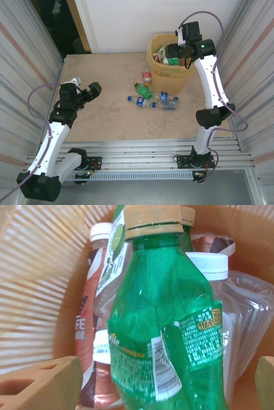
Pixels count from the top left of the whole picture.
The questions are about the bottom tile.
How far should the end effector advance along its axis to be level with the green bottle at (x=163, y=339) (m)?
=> That'd be 0.011 metres.
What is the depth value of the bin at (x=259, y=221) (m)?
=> 0.227 metres, roughly.
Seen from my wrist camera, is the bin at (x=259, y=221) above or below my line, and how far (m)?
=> Offset is 0.031 metres up.
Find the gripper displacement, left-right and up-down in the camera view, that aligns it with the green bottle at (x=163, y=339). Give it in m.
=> 0.003 metres left and 0.006 metres up in the gripper frame.
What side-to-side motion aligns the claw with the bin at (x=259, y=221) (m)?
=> Probably 0.091 metres right.
